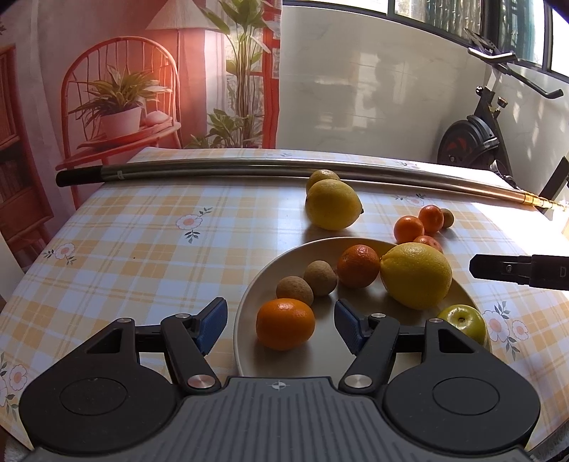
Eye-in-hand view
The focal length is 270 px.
<question>If the arm must stay on the far side of the orange at (285,324) from the lemon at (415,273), which side of the orange at (285,324) should it be on, left or right?</question>
<answer>Left.</answer>
<question>Starting from the centre of the picture, which direction leads toward the lemon, right or left?</question>
<answer>Right.</answer>
